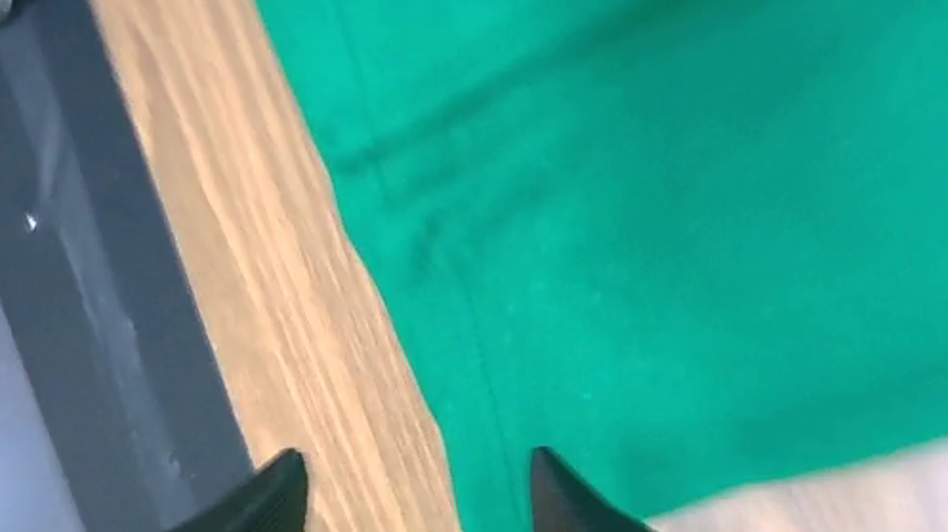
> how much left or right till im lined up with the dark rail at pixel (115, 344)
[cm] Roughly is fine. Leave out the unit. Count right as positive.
-14
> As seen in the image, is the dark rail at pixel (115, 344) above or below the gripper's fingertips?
above
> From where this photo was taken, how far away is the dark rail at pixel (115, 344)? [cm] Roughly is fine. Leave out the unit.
33
